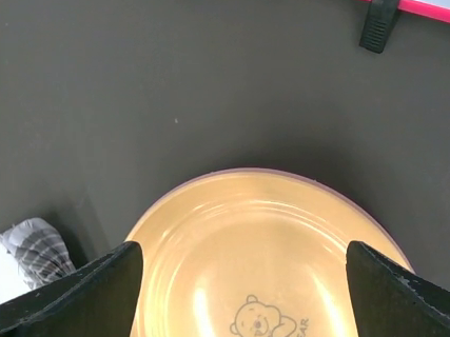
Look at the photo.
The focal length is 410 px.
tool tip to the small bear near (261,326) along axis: 2.1 centimeters.
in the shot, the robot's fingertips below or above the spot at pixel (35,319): Above.
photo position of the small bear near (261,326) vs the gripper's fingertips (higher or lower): Lower.
